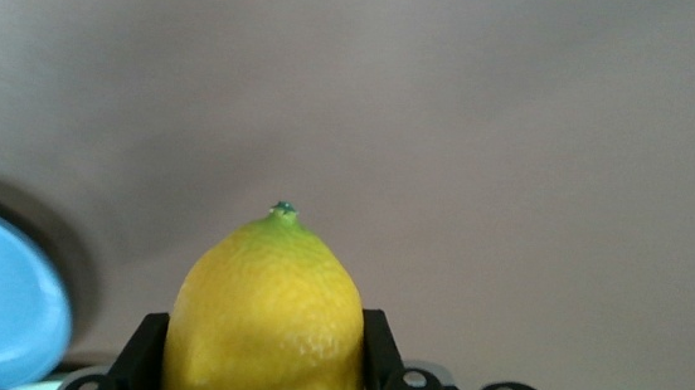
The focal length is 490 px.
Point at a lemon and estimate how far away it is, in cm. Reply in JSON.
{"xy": [262, 356], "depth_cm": 12.9}
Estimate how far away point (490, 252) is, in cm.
39.2
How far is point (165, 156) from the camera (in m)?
0.35
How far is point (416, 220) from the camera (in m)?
0.38
